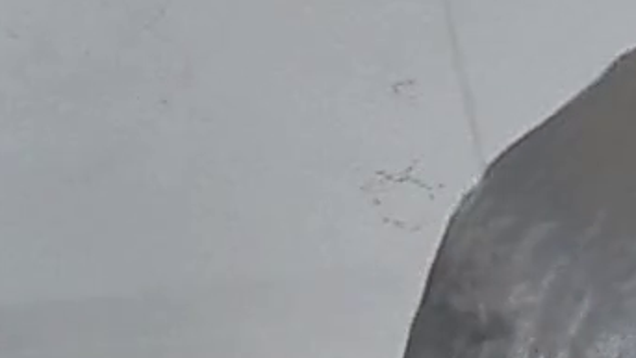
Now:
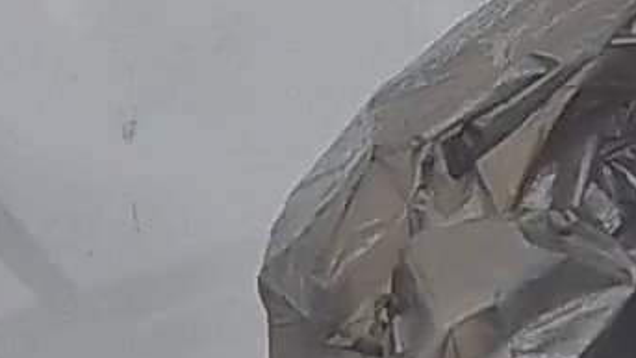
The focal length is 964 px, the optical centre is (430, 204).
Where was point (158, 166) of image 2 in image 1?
[1, 274]
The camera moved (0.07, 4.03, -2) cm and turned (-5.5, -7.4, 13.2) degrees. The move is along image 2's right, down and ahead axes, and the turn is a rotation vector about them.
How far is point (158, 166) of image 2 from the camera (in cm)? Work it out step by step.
Same point in image 1: (1, 274)
Lens distortion: too large to triangulate
Estimated depth ≈ 39.2 cm
